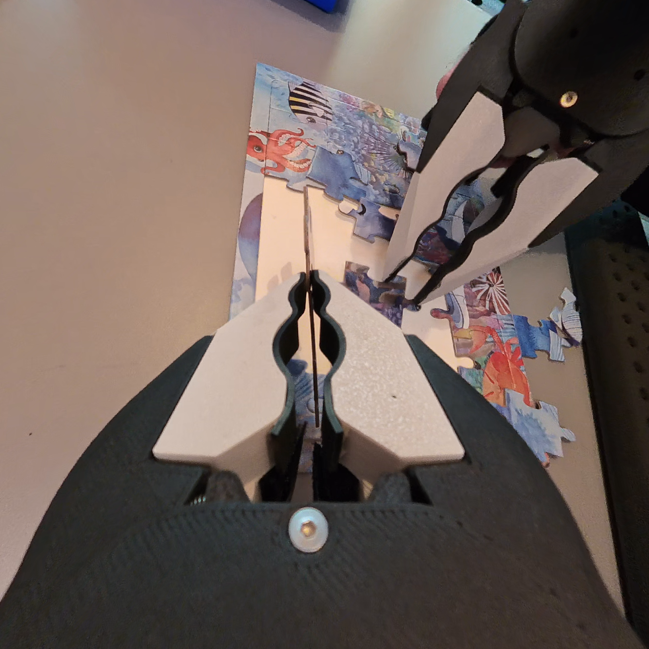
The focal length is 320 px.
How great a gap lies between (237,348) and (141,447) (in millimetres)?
33

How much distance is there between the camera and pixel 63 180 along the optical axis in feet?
0.544

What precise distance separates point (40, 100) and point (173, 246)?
119 mm

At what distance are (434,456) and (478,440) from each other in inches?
0.43

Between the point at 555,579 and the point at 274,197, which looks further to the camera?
the point at 274,197

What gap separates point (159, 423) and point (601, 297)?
0.351 metres

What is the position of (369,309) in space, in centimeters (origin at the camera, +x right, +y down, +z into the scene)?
(1.5, -0.5, 10.7)

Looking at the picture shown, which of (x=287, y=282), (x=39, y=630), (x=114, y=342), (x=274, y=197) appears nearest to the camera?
(x=39, y=630)

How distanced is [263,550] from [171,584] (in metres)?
0.013

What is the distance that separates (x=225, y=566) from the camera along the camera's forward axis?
0.047m

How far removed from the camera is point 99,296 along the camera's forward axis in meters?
0.156

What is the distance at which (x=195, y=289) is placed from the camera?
0.175m

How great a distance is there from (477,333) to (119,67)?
1.016ft

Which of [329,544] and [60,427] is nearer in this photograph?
[329,544]

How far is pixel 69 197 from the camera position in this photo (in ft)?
0.539

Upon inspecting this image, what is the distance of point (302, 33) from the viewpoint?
28.4cm

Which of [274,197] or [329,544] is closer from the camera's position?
[329,544]

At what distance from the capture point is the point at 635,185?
299 mm

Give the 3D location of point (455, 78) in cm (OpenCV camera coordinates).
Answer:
(5.9, -11.3, 14.2)

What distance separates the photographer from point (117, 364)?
150 mm

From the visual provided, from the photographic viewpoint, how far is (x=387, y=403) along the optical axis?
0.249 ft

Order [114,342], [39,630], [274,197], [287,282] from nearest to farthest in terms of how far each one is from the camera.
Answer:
[39,630]
[287,282]
[114,342]
[274,197]

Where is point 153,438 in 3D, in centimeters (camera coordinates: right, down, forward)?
(-3.6, 2.3, 6.6)
